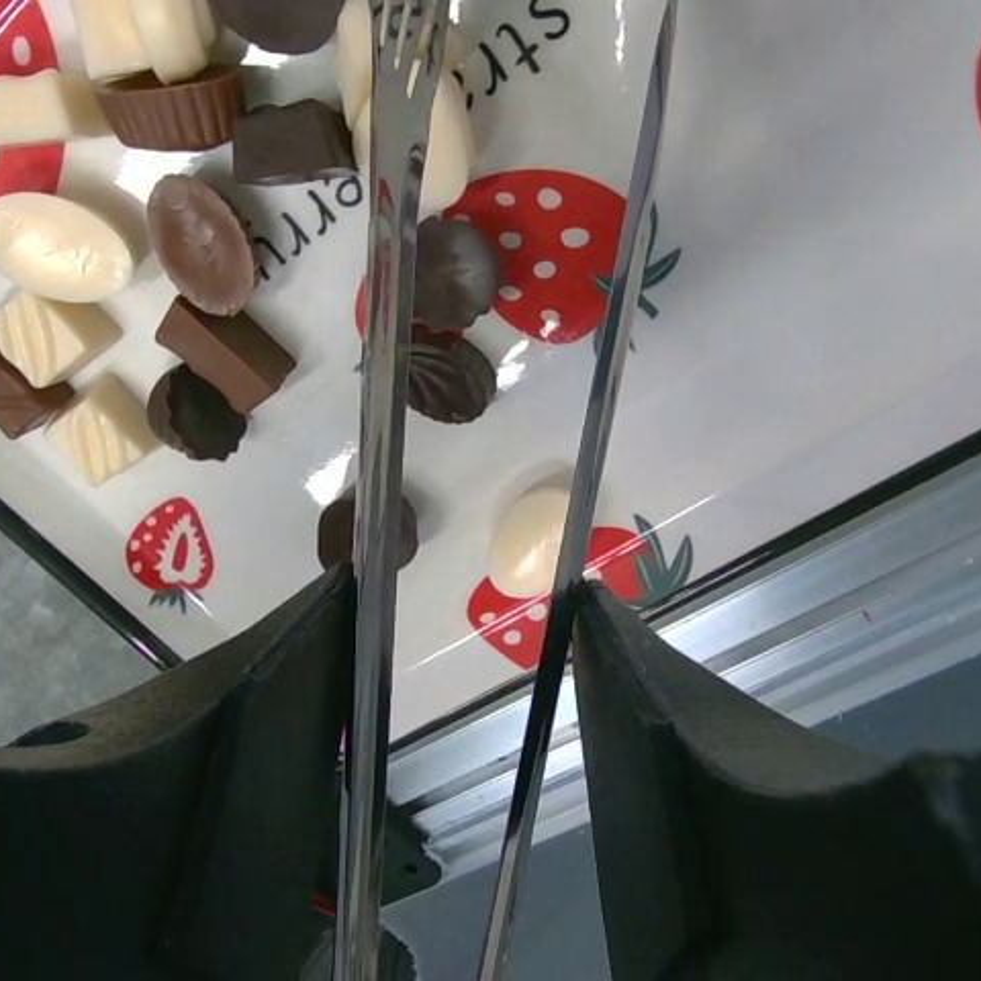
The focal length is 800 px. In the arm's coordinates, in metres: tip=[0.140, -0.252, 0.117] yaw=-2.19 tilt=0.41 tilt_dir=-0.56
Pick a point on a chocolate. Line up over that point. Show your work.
Chocolate: pixel (215, 244)
Spot straight below the gripper: (487, 410)
Gap right in the image ≈ -0.071 m
Gap up in the image ≈ 0.048 m
Image right, in the arm's axes = (cos(yaw), sin(yaw)) = (cos(-2.19), sin(-2.19)) = (-0.580, -0.814)
Image up, in the arm's axes = (-sin(yaw), cos(yaw)) = (0.814, -0.580)
Move = gap right * image right + gap up * image up = -0.071 * (-0.580, -0.814) + 0.048 * (0.814, -0.580) = (0.080, 0.030) m
Target = tip + move = (0.140, -0.252) + (0.080, 0.030) = (0.220, -0.222) m
Length of the move = sqrt(0.080^2 + 0.030^2) = 0.085 m
Lined up before moving (within 0.02 m)? 0.085 >= 0.02, so no
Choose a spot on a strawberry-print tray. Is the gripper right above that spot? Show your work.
Strawberry-print tray: pixel (826, 307)
Spot straight below the gripper: (487, 410)
Gap right in the image ≈ 0.095 m
Gap up in the image ≈ 0.031 m
Image right, in the arm's axes = (cos(yaw), sin(yaw)) = (cos(-2.19), sin(-2.19)) = (-0.580, -0.814)
Image up, in the arm's axes = (-sin(yaw), cos(yaw)) = (0.814, -0.580)
Move = gap right * image right + gap up * image up = 0.095 * (-0.580, -0.814) + 0.031 * (0.814, -0.580) = (-0.030, -0.095) m
Target = tip + move = (0.140, -0.252) + (-0.030, -0.095) = (0.110, -0.347) m
Length of the move = sqrt((-0.030)^2 + (-0.095)^2) = 0.100 m
Lined up (within 0.02 m)? 0.100 >= 0.02, so no
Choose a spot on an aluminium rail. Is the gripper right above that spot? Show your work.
Aluminium rail: pixel (908, 593)
Spot straight below the gripper: (487, 410)
Gap right in the image ≈ 0.143 m
Gap up in the image ≈ -0.069 m
Image right, in the arm's axes = (cos(yaw), sin(yaw)) = (cos(-2.19), sin(-2.19)) = (-0.580, -0.814)
Image up, in the arm's axes = (-sin(yaw), cos(yaw)) = (0.814, -0.580)
Move = gap right * image right + gap up * image up = 0.143 * (-0.580, -0.814) + (-0.069) * (0.814, -0.580) = (-0.139, -0.076) m
Target = tip + move = (0.140, -0.252) + (-0.139, -0.076) = (0.001, -0.328) m
Length of the move = sqrt((-0.139)^2 + (-0.076)^2) = 0.158 m
Lined up (within 0.02 m)? 0.158 >= 0.02, so no
